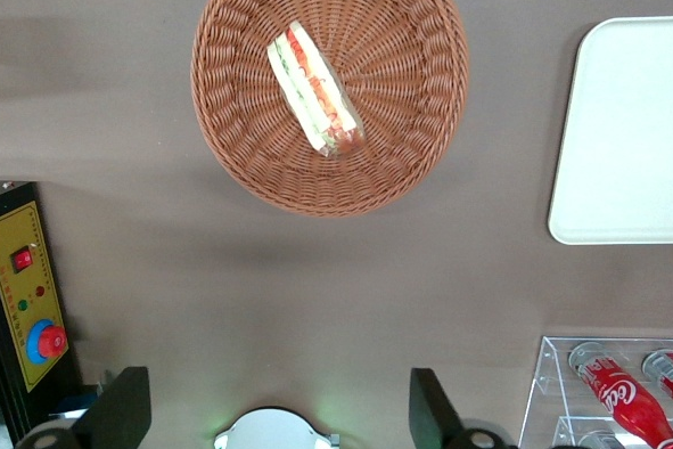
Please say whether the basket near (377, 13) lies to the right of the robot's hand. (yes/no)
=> Yes.
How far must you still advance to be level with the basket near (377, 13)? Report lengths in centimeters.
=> The basket near (377, 13) is 36 centimeters ahead.
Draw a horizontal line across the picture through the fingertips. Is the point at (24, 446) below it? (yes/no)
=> Yes.
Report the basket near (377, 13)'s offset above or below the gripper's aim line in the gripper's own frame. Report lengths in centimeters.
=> Move the gripper 24 centimeters up.
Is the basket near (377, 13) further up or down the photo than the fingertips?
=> The basket near (377, 13) is further up in the photo.
